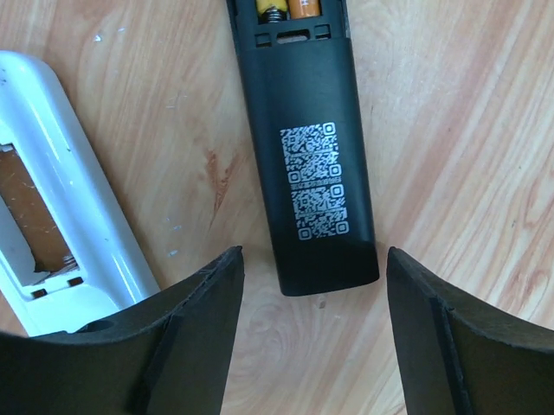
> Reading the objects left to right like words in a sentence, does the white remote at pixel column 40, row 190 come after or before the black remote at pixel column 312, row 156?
before
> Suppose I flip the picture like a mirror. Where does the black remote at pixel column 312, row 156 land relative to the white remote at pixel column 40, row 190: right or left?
left
